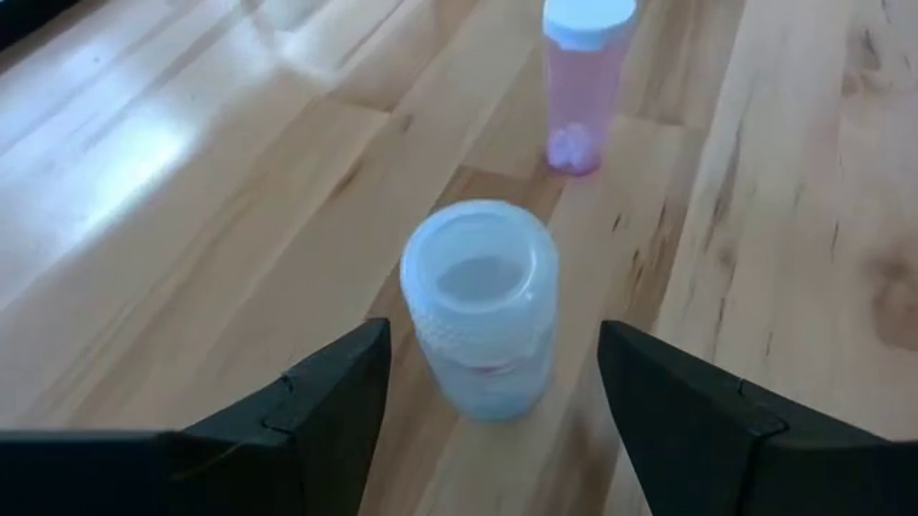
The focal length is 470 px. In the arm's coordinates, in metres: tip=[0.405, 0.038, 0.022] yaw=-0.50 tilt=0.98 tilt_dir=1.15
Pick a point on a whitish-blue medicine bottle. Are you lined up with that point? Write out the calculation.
Whitish-blue medicine bottle: at (481, 310)
Spot straight below the gripper: (505, 342)
Error right in the image ~ -0.004 m
Error up in the image ~ -0.006 m (as if seen from straight overhead; perspective puts the point's pixel above the landing spot)
Image right, in the arm's axes = (cos(yaw), sin(yaw)) = (cos(-0.50), sin(-0.50)) = (0.878, -0.479)
Image up, in the arm's axes = (-sin(yaw), cos(yaw)) = (0.479, 0.878)
Move = error right * image right + error up * image up = -0.004 * (0.878, -0.479) + (-0.006) * (0.479, 0.878) = (-0.006, -0.003) m
Target = tip + move = (0.405, 0.038) + (-0.006, -0.003) = (0.399, 0.035) m
Distance to move = sqrt((-0.006)**2 + (-0.003)**2) = 0.007 m
Lined up (within 0.02 m)? 0.007 < 0.02, so yes
